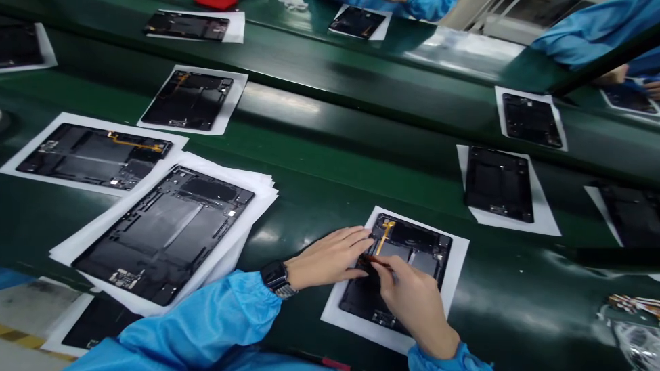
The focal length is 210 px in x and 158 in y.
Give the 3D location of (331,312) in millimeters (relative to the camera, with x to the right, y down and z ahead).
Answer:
(0, 273, 336)

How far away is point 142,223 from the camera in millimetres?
279

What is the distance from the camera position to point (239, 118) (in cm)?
48.8

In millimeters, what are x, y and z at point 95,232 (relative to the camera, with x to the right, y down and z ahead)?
(-342, 90, 252)

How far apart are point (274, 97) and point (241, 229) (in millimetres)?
462

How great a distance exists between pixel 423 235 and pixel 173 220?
45.5cm

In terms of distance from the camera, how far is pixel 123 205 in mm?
276

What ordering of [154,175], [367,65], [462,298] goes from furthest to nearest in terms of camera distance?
[367,65] → [462,298] → [154,175]

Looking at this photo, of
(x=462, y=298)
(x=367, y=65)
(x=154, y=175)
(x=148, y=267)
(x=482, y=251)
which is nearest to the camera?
(x=148, y=267)

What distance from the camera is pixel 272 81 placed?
22.19 inches

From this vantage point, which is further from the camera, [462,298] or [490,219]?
[490,219]

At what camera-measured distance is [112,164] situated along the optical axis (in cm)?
35.2

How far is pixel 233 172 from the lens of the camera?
0.35 m

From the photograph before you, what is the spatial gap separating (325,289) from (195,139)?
1.577ft

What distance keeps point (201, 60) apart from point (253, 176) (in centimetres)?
50.3

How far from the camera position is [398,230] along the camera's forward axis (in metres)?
0.44

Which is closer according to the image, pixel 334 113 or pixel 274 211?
pixel 274 211

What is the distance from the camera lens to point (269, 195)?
13.58 inches

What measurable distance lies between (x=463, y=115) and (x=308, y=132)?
0.46m

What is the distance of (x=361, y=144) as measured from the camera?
1.722ft

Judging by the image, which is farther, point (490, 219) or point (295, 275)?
point (490, 219)

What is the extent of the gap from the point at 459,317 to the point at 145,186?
2.008ft

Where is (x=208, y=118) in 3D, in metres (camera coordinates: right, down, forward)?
(-0.287, -0.211, 0.463)
